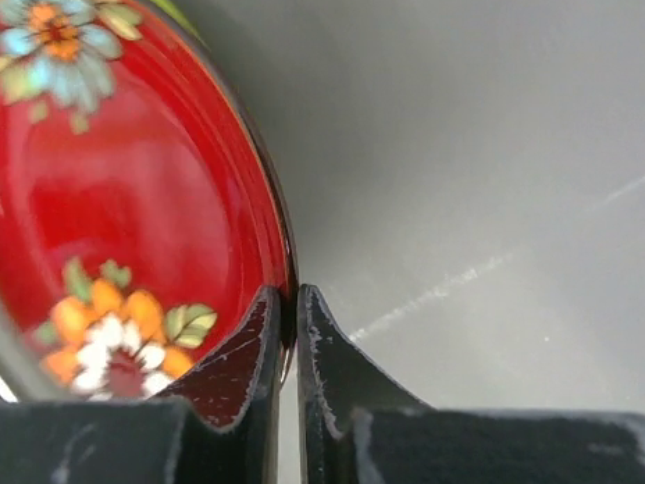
Of pixel x=175, y=422 and pixel x=154, y=235, the more remote from the camera is pixel x=154, y=235.
Going straight from pixel x=120, y=327 to pixel x=154, y=235 covers 40 mm.
The camera sees pixel x=193, y=351 at a depth of 183 mm.
